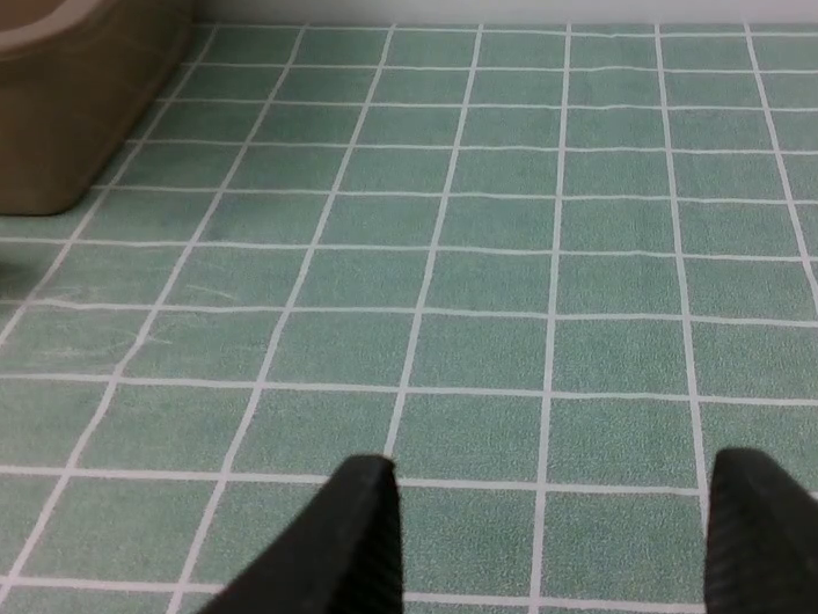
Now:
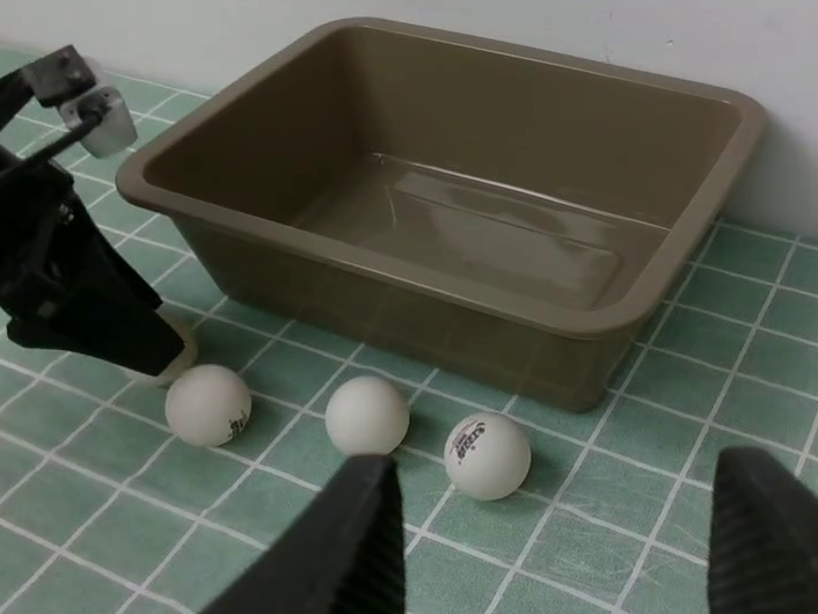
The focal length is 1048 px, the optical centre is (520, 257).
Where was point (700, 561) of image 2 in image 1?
[222, 309]
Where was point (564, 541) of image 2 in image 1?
[43, 334]
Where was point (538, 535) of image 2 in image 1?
[6, 337]
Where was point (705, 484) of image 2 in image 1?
[223, 242]
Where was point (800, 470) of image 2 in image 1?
[329, 208]
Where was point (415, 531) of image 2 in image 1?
out of view
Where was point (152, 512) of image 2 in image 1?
out of view
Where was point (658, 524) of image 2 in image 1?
[166, 289]
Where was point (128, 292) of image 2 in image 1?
out of view
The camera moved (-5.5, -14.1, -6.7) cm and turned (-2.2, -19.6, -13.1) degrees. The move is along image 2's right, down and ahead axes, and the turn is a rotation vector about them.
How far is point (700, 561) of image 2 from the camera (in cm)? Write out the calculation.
In image 1: (222, 309)
Lens distortion: small
Without the rotation = (222, 309) rotated by (2.2, 19.6, 13.1) degrees = (586, 241)
Parallax in y = 241 - 561 = -320 px
Pixels from centre = 241 - 257 = -16 px
Depth = (focal length * move down - pixels from centre * move ahead) / parallax = (1048 * (-14.1) - (-16) * (-6.7)) / (-320) = (-14776.8 - 107.2) / (-320) = -14884 / (-320) = 46.5 cm
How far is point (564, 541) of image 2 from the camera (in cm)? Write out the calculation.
In image 1: (43, 334)
Lens distortion: small
Without the rotation = (43, 334) rotated by (2.2, 19.6, 13.1) degrees = (428, 227)
Parallax in y = 227 - 541 = -314 px
Pixels from centre = 227 - 257 = -30 px
Depth = (focal length * move down - pixels from centre * move ahead) / parallax = (1048 * (-14.1) - (-30) * (-6.7)) / (-314) = (-14776.8 - 201) / (-314) = -14977.8 / (-314) = 47.7 cm
